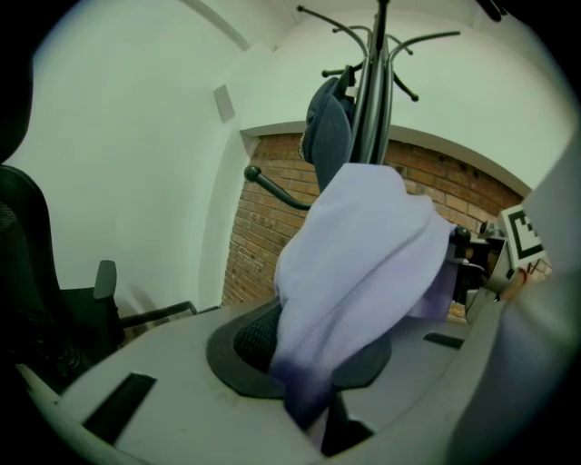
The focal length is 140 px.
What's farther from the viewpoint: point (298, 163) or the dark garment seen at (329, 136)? point (298, 163)
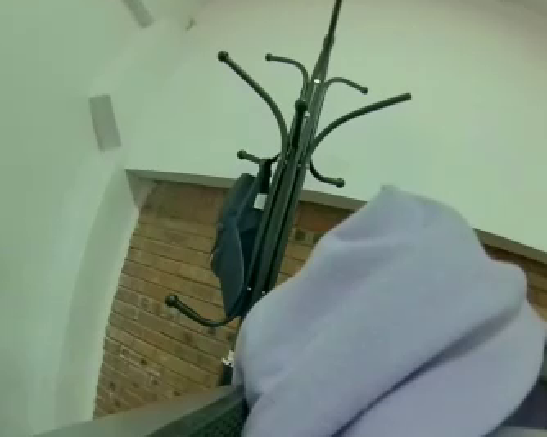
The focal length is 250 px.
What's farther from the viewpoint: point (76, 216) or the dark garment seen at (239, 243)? point (76, 216)
